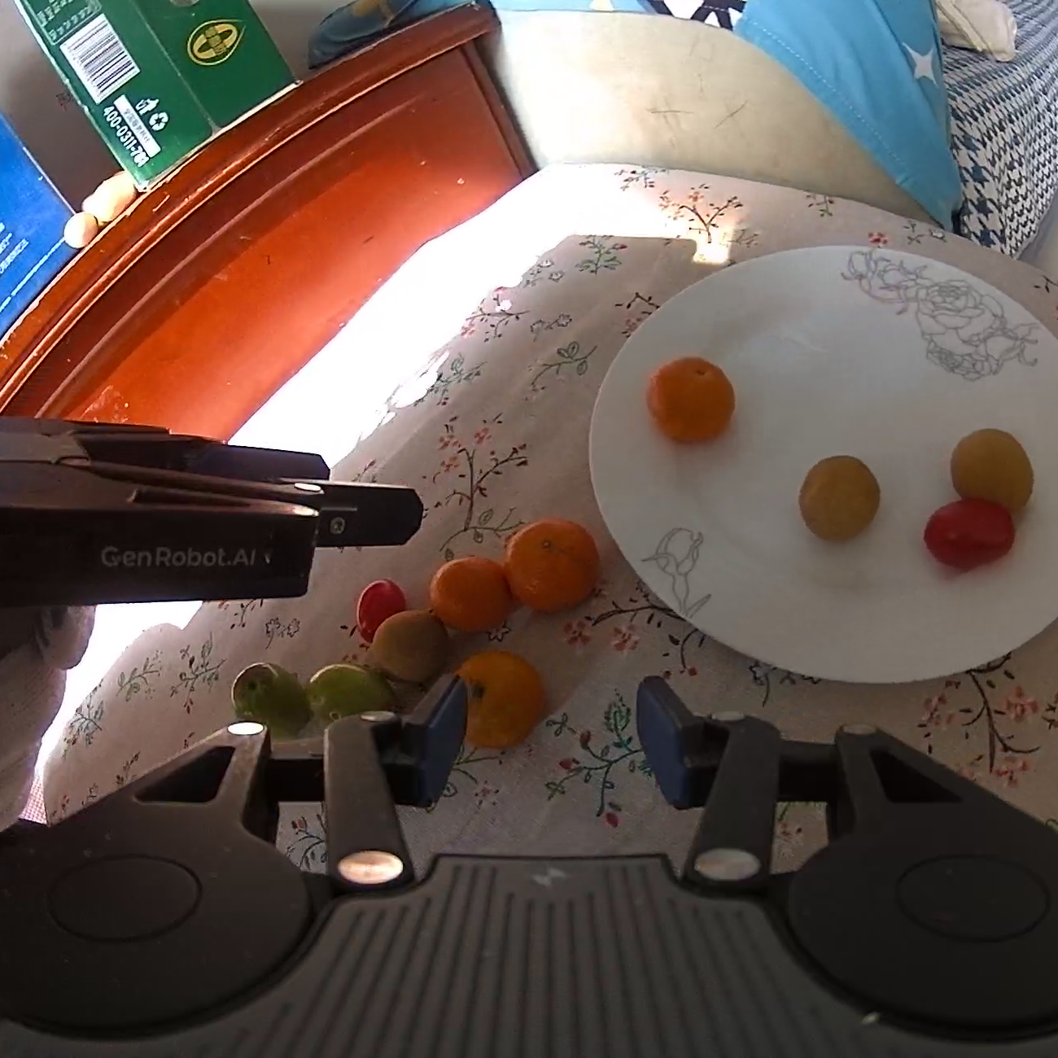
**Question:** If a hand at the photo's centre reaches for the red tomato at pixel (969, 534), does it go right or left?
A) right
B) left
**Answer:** A

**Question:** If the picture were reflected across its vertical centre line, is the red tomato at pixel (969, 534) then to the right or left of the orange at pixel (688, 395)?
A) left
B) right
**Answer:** A

